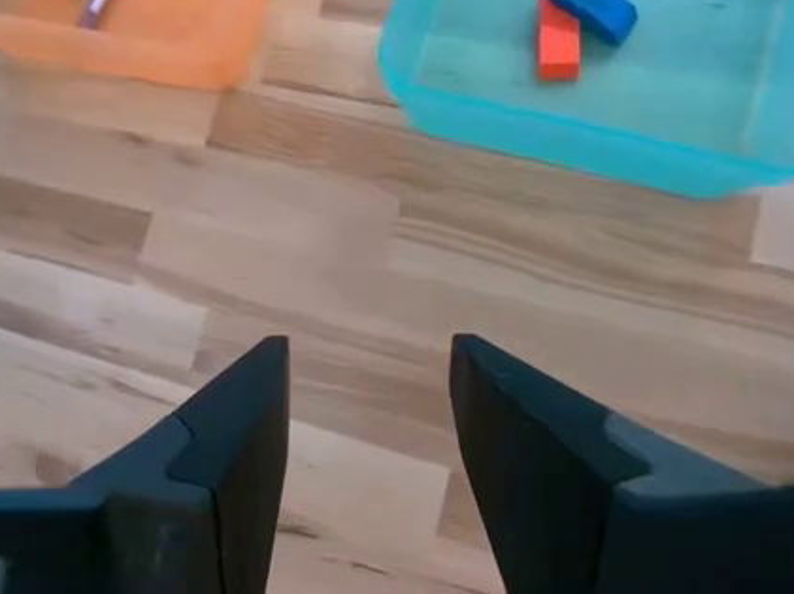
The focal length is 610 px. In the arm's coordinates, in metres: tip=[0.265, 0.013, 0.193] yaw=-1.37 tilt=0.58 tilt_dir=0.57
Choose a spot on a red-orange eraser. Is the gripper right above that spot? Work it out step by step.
Red-orange eraser: pixel (557, 21)
Where the gripper would land: (436, 365)
Error right in the image ≈ 0.068 m
Error up in the image ≈ 0.179 m
Image right, in the arm's axes = (cos(yaw), sin(yaw)) = (cos(-1.37), sin(-1.37)) = (0.199, -0.980)
Image up, in the arm's axes = (-sin(yaw), cos(yaw)) = (0.980, 0.199)
Move = error right · image right + error up · image up = 0.068 · (0.199, -0.980) + 0.179 · (0.980, 0.199) = (0.189, -0.031) m
New position = tip + move = (0.265, 0.013) + (0.189, -0.031) = (0.454, -0.018) m
Length of the move = √(0.189² + (-0.031)²) = 0.192 m
Lined up (within 0.02 m)? 0.192 ≥ 0.02, so no
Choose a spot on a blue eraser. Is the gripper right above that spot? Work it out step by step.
Blue eraser: pixel (606, 16)
Where the gripper would land: (436, 365)
Error right in the image ≈ 0.091 m
Error up in the image ≈ 0.177 m
Image right, in the arm's axes = (cos(yaw), sin(yaw)) = (cos(-1.37), sin(-1.37)) = (0.199, -0.980)
Image up, in the arm's axes = (-sin(yaw), cos(yaw)) = (0.980, 0.199)
Move = error right · image right + error up · image up = 0.091 · (0.199, -0.980) + 0.177 · (0.980, 0.199) = (0.192, -0.054) m
New position = tip + move = (0.265, 0.013) + (0.192, -0.054) = (0.457, -0.041) m
Length of the move = √(0.192² + (-0.054)²) = 0.199 m
Lined up (within 0.02 m)? 0.199 ≥ 0.02, so no
